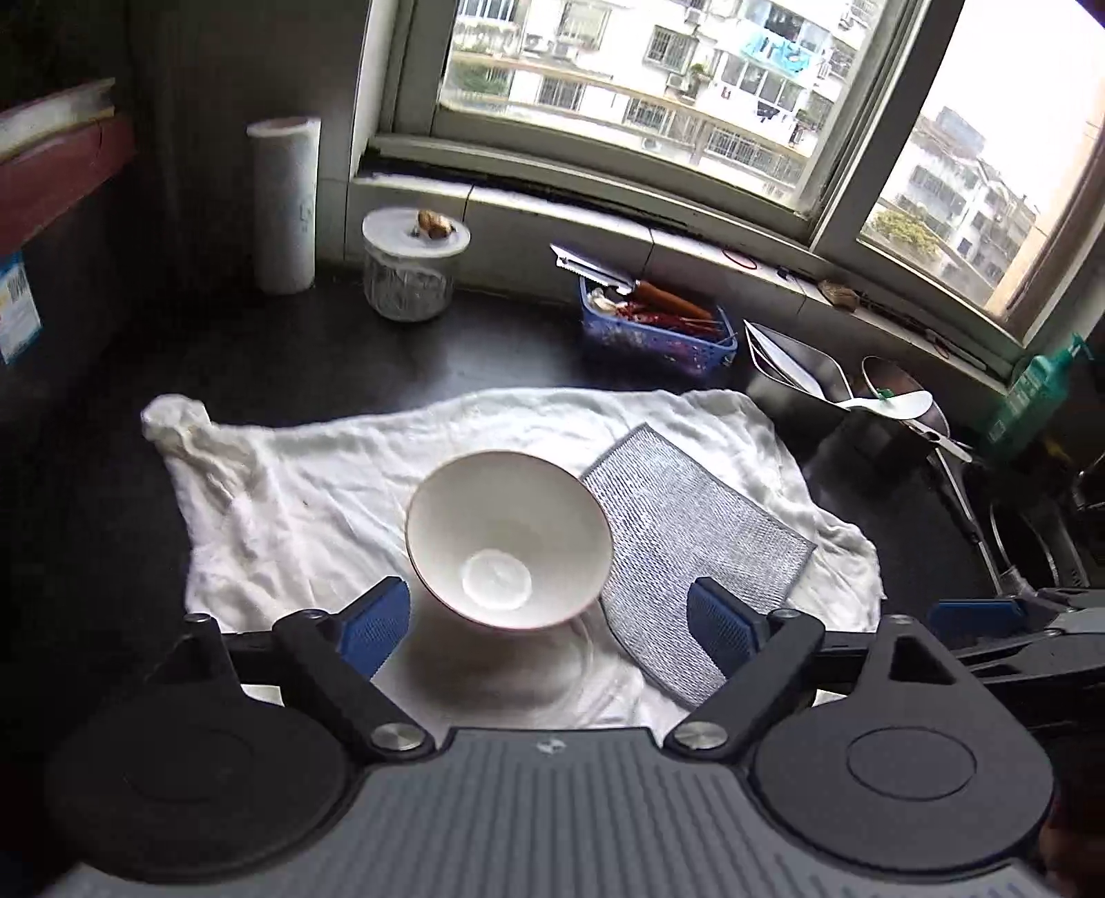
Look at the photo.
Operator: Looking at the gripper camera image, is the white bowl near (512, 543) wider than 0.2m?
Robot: nope
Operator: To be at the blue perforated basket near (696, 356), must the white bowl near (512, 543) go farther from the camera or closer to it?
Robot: farther
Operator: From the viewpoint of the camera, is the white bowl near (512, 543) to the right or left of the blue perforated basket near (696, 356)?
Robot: left
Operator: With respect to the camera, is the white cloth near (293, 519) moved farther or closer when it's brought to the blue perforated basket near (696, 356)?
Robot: farther
